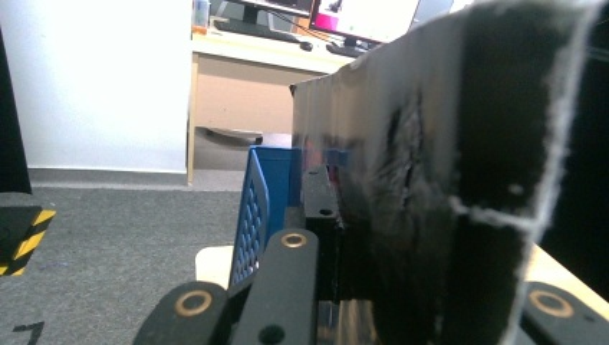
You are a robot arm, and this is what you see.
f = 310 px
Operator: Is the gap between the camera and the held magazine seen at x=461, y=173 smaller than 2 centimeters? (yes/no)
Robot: No.
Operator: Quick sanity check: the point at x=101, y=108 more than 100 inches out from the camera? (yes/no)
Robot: No.
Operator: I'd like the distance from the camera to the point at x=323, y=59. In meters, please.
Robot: 1.492
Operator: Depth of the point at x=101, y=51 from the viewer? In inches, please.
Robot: 47.0
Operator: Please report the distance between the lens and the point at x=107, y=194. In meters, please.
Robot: 1.428
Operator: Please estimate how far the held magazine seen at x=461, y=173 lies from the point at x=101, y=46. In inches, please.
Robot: 58.2
